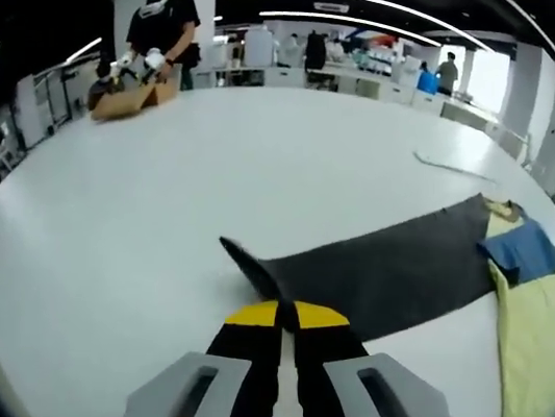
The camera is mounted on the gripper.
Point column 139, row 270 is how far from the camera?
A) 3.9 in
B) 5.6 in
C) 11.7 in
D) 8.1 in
D
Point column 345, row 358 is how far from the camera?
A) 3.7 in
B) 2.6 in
B
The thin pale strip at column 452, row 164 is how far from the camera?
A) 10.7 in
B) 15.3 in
B
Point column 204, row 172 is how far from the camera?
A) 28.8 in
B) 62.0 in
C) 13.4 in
C
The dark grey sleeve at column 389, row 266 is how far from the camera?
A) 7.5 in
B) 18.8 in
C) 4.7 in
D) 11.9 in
A
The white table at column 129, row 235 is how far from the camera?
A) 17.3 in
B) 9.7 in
B
